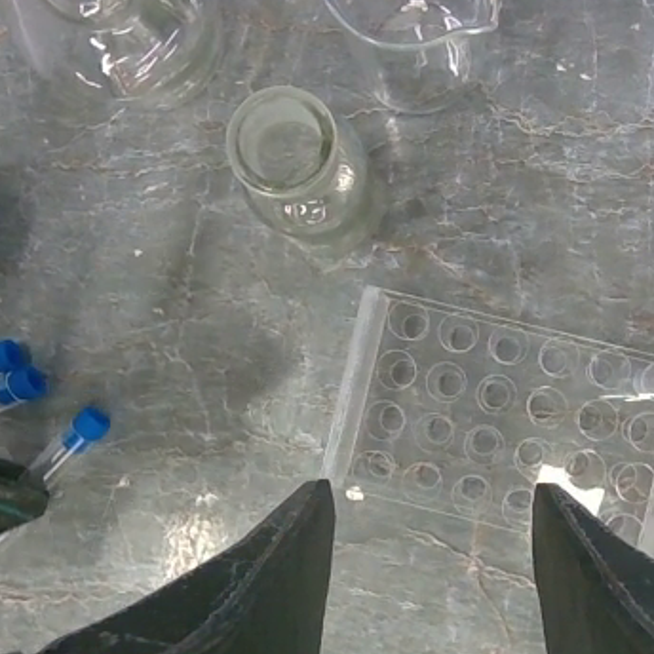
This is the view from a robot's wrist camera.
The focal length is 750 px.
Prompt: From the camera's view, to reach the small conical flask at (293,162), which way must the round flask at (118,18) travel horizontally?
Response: right

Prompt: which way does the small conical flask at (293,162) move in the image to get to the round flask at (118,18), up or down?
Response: up

